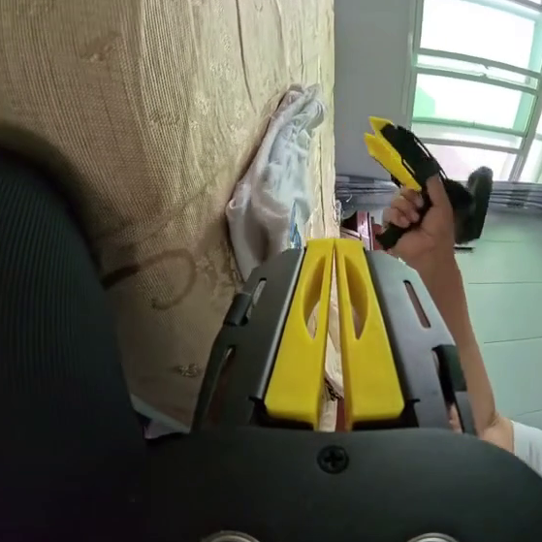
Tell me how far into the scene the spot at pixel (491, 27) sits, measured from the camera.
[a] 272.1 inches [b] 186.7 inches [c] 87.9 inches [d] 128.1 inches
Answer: [c] 87.9 inches
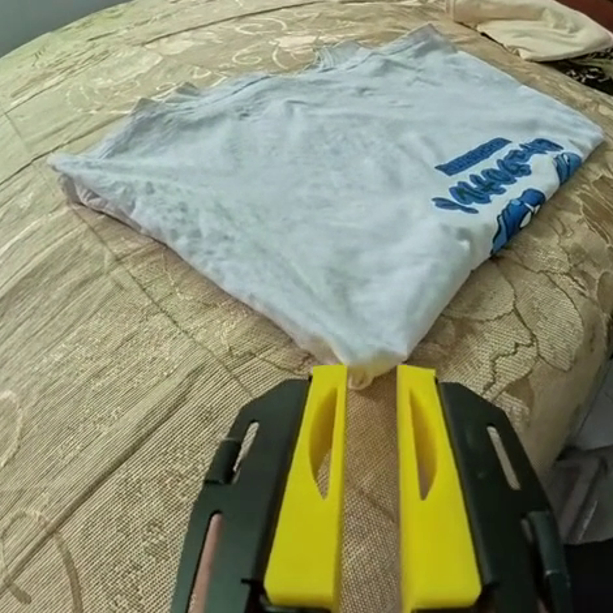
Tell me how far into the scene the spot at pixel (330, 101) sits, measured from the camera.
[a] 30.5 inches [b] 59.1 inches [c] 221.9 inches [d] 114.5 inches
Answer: [a] 30.5 inches
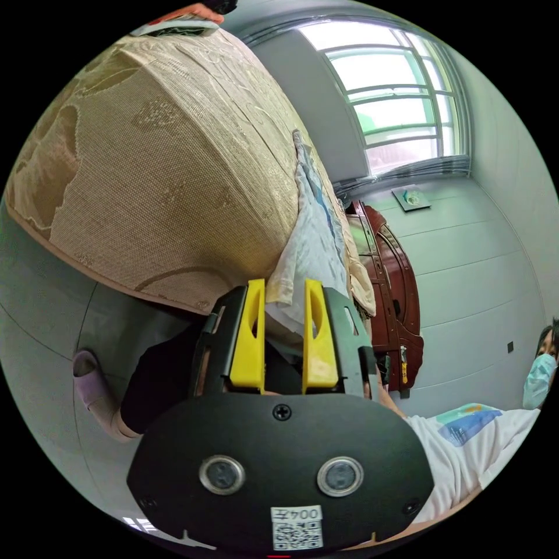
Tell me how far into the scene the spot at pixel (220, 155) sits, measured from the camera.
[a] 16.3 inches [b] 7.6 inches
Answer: [b] 7.6 inches
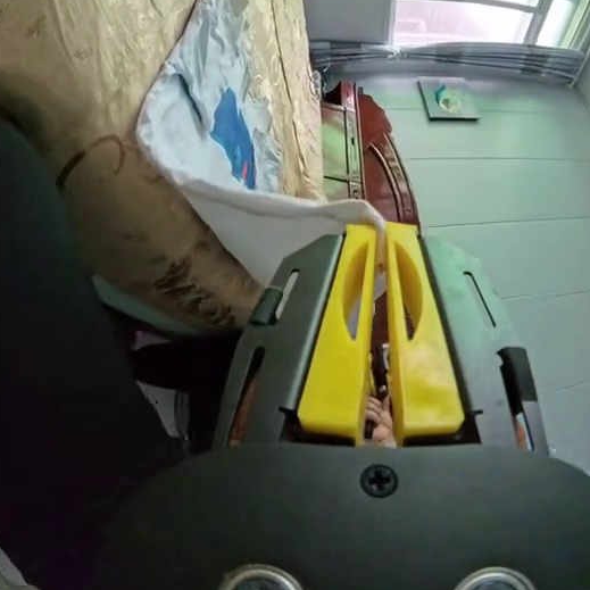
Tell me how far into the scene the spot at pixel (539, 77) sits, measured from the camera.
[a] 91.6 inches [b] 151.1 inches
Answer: [b] 151.1 inches
